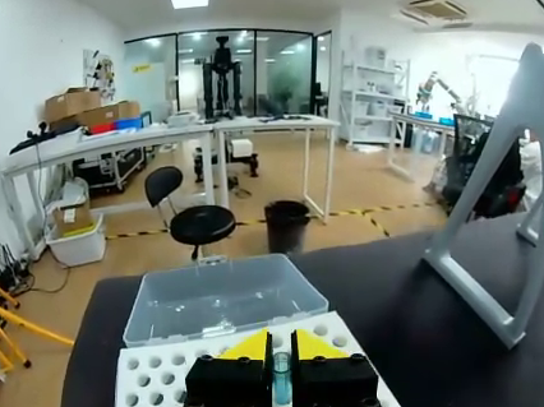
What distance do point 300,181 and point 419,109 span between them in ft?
6.738

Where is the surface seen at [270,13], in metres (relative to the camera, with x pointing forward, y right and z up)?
(4.380, -0.069, 3.767)

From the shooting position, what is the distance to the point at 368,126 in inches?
171.51

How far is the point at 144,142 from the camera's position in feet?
4.603

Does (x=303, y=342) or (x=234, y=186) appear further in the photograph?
(x=234, y=186)

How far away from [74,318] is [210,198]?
109.4cm

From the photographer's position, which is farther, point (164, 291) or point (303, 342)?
point (164, 291)

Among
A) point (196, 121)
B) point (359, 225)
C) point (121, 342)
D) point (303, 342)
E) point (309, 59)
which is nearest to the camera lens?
point (303, 342)

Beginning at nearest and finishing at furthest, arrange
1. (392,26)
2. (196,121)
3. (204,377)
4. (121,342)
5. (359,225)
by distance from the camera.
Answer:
1. (204,377)
2. (121,342)
3. (196,121)
4. (359,225)
5. (392,26)

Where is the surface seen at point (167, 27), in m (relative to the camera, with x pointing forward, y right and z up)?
(4.343, -2.095, 3.612)

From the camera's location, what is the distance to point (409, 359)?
17.4 centimetres

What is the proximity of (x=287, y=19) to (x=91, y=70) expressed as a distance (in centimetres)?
390.3

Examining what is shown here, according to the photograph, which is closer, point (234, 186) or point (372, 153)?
point (234, 186)

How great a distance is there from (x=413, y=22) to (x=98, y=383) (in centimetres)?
570.2

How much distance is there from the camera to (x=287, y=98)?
553.1 cm

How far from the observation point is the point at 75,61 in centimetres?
249.6

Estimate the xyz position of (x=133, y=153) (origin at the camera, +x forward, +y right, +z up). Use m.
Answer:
(2.981, -1.688, 0.641)

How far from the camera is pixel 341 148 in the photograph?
167.19 inches

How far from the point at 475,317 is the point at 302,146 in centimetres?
427.0

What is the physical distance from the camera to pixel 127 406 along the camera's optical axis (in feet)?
0.280

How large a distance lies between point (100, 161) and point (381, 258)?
9.364ft

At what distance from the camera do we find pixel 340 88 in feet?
14.482

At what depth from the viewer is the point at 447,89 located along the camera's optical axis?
2.182m
